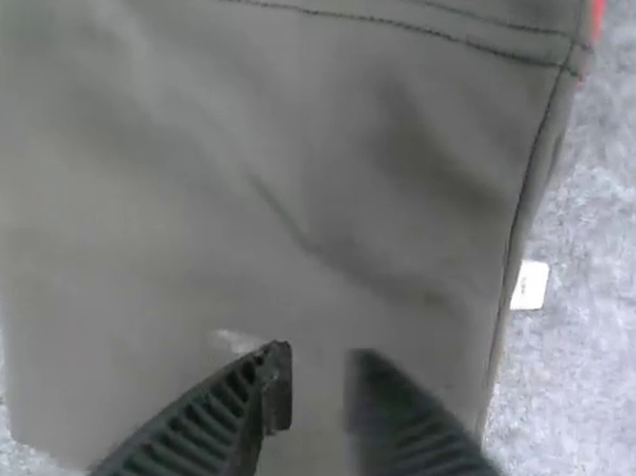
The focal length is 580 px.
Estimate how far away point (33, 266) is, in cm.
18.1
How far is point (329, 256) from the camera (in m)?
0.178
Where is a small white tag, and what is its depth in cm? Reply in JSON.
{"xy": [531, 284], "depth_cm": 21.3}
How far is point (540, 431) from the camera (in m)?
0.233
